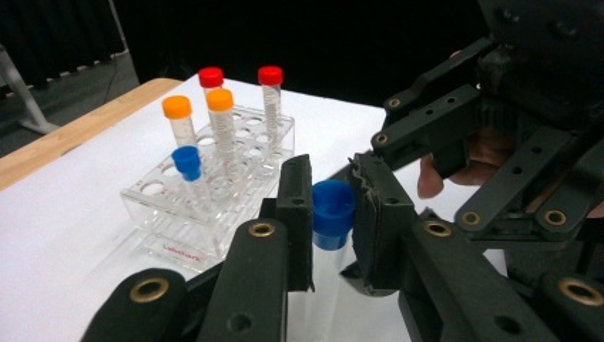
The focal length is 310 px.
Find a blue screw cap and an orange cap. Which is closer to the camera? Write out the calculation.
Blue screw cap: at (185, 154), depth: about 19.4 cm
Orange cap: at (174, 103), depth: about 23.6 cm
Depths: 19.4 < 23.6
Closer to the camera: blue screw cap
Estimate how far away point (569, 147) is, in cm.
10.8
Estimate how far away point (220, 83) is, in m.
0.27
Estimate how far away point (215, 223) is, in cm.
21.6
